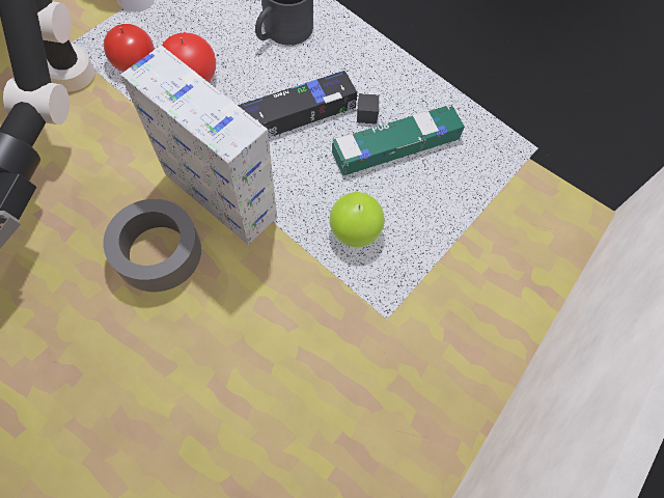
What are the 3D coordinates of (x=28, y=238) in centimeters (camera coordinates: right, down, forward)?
(-40.8, -1.5, 78.8)

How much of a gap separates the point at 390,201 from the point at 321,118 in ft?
0.57

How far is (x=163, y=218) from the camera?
2.539 feet

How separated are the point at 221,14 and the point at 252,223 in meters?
0.42

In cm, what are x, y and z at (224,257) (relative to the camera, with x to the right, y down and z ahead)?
(-14.7, 1.2, 78.8)

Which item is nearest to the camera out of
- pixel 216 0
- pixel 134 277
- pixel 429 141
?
pixel 134 277

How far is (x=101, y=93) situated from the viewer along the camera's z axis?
2.903ft

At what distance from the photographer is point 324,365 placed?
73.5cm

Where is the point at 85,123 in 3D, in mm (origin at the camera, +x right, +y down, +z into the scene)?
(-365, -186, 863)

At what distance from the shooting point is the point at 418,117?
851 mm

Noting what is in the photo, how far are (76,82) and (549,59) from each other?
151.4cm

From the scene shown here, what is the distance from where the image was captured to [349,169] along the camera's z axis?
83.4 cm

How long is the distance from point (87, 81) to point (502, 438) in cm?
77.5

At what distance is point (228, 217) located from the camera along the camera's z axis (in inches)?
29.85

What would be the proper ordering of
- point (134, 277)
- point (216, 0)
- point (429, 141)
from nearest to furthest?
point (134, 277)
point (429, 141)
point (216, 0)

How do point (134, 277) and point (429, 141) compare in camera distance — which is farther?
point (429, 141)

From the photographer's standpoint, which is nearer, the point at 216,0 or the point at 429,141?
the point at 429,141

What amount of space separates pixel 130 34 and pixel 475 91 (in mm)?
1200

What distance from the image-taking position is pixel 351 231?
0.75 metres

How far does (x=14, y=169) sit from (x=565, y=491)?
67.5 cm

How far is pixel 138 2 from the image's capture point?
0.93m

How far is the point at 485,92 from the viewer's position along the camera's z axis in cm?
176.6
